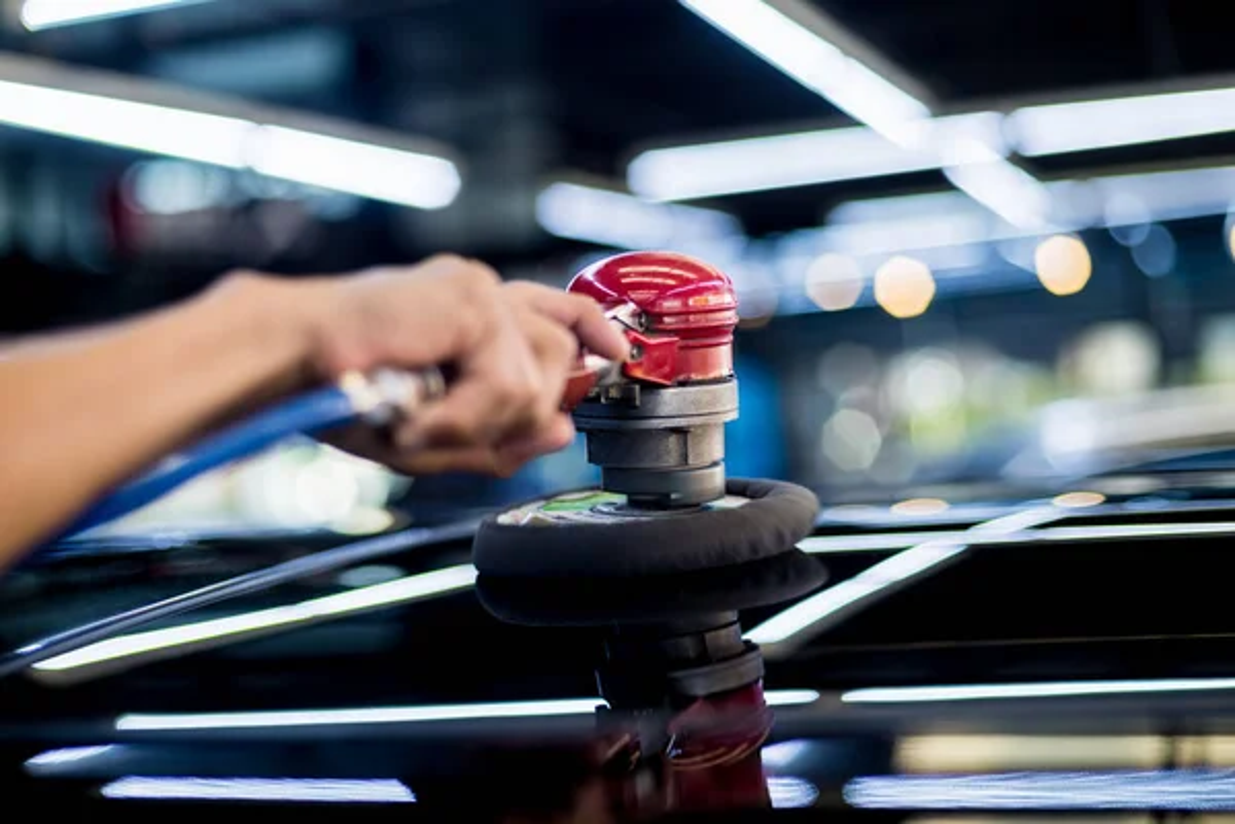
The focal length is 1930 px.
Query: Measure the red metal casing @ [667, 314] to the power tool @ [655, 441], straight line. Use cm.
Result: 6.1 centimeters
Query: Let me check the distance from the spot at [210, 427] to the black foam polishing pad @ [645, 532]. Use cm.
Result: 25.5 centimeters
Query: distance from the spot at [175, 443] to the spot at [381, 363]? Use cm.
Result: 7.7 centimeters
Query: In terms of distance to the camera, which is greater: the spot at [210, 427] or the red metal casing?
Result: the red metal casing
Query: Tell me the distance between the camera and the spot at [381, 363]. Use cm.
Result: 69.0 centimeters
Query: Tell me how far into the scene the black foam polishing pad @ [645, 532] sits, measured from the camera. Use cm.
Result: 87.3 centimeters
